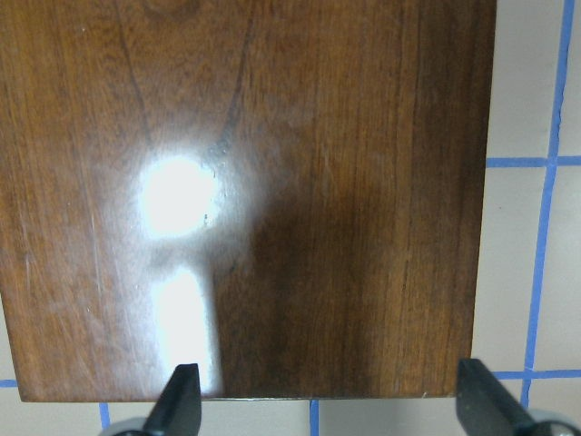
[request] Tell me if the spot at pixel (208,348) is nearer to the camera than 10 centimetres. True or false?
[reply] false
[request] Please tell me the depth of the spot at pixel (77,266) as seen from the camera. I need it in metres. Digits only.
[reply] 0.228
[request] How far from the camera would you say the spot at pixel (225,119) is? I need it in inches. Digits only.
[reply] 8.3
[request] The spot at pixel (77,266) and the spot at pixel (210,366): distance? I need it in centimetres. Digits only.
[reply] 9.2
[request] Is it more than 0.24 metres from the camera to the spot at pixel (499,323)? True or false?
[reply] true
